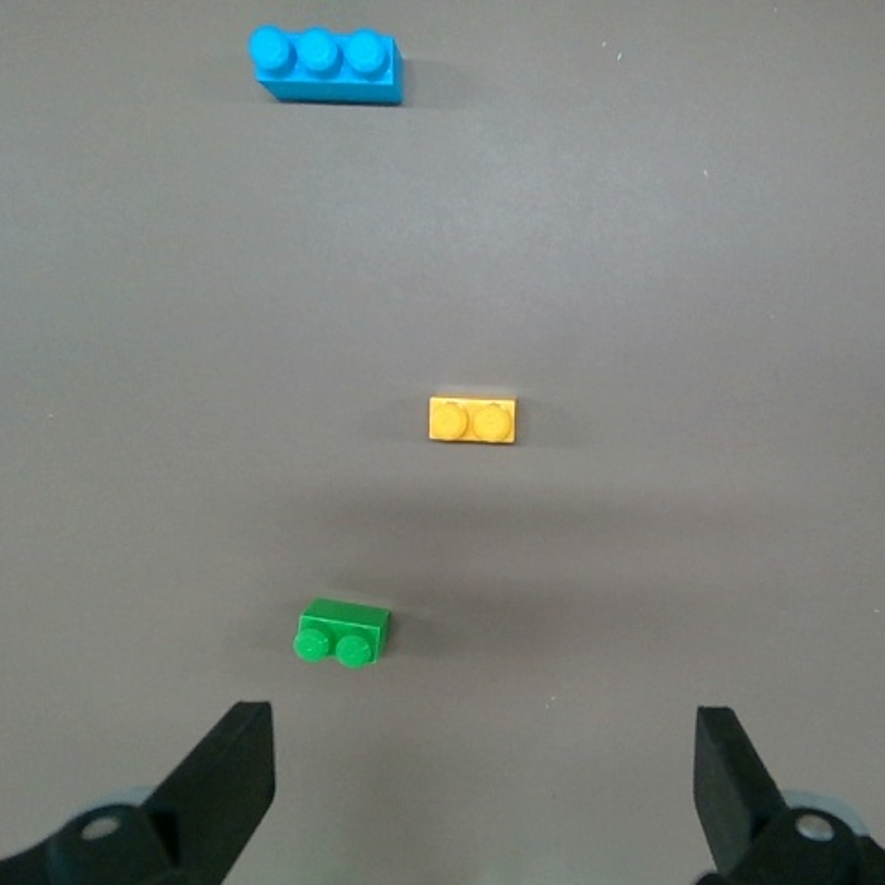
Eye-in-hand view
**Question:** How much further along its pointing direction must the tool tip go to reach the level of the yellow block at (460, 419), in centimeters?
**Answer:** Still 36.4 centimeters.

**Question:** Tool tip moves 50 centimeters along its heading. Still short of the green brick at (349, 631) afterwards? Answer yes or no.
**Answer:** No.

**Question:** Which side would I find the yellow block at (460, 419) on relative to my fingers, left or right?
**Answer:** left

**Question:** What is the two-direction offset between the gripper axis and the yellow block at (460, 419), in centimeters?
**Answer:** The alignment correction needed for the yellow block at (460, 419) in the gripper's own frame is 4.4 centimeters left and 5.3 centimeters up.

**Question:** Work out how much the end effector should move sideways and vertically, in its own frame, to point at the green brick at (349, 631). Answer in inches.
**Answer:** The in-plane displacement from the gripper axis to the green brick at (349, 631) amounts to 5.1 inches left and 4.2 inches down.

